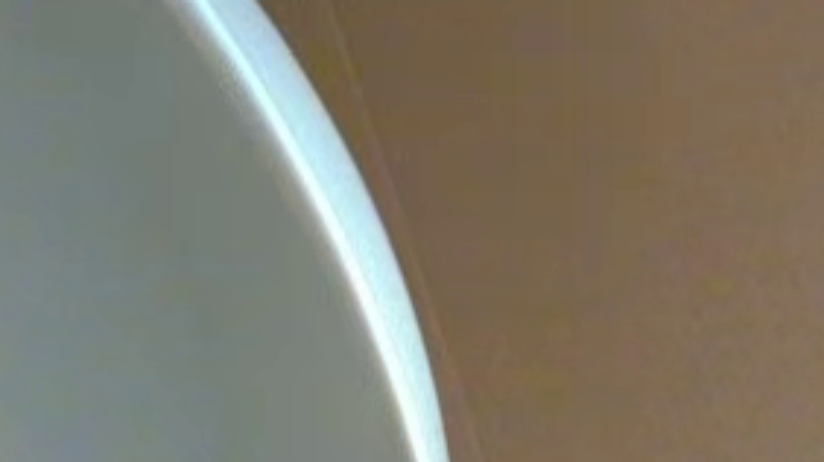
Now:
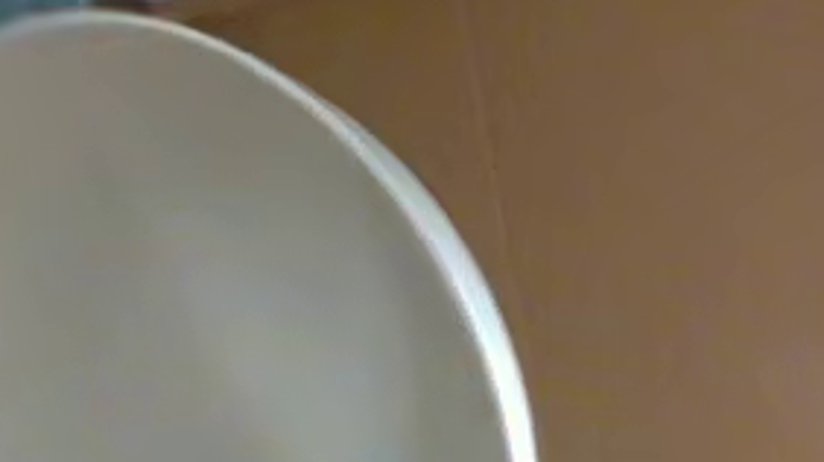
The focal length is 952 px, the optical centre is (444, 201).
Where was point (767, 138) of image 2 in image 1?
out of view
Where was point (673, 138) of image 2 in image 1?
out of view
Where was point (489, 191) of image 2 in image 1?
out of view
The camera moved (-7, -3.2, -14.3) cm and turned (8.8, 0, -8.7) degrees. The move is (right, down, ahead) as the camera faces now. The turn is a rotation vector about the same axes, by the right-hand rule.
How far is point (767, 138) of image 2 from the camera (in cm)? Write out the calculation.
Same point in image 1: out of view, so can't triangulate
Depth by eye ≈ 49.7 cm
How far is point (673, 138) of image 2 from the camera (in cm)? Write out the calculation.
Same point in image 1: out of view, so can't triangulate
Depth by eye ≈ 50.9 cm
